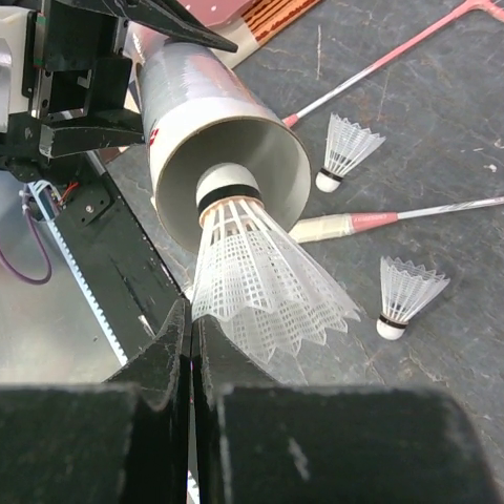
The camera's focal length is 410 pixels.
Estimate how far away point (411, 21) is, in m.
0.448
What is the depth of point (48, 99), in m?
0.269
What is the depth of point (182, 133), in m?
0.154
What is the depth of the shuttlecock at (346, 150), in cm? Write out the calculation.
Real span ~ 7.6 cm
Opposite edges: (329, 191), (358, 125)
Span in pixels = sqrt((358 - 329)**2 + (191 - 125)**2) = 72 px
Distance from the camera = focal length * real span / span in pixels = 410 * 7.6 / 72 = 43.3 cm
